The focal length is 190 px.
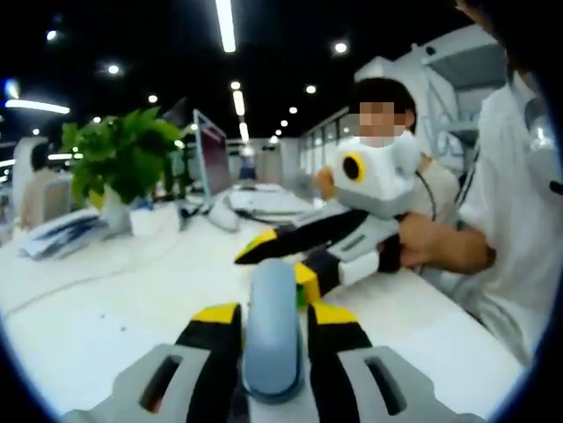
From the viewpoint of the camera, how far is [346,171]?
17.0 cm

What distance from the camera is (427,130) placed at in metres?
1.490

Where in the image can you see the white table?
(97, 307)

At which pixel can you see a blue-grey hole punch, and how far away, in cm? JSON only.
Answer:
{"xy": [274, 331], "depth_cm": 6.5}

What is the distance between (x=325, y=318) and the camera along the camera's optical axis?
8.6 centimetres

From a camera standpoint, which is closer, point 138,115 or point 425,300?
point 425,300

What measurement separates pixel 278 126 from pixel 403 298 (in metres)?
6.222

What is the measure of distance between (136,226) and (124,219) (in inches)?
3.01

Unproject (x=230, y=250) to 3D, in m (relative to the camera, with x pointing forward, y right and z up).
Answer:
(0.247, -0.068, -0.043)

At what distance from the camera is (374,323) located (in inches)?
4.35

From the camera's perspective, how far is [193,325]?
0.072 m

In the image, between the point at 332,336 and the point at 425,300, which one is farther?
the point at 425,300

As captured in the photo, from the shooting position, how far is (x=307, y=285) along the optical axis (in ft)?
0.386

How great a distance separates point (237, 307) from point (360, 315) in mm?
93

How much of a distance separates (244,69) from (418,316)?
3.780 meters

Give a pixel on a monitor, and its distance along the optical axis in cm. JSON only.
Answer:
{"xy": [211, 155], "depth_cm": 47.6}

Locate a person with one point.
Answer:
(515, 204)

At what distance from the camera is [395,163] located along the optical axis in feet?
0.443

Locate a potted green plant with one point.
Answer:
[123, 158]

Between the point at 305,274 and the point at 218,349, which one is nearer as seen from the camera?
the point at 218,349

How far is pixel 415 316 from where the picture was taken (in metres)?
0.106

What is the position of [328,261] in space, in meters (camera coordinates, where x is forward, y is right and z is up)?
(0.129, 0.034, -0.030)
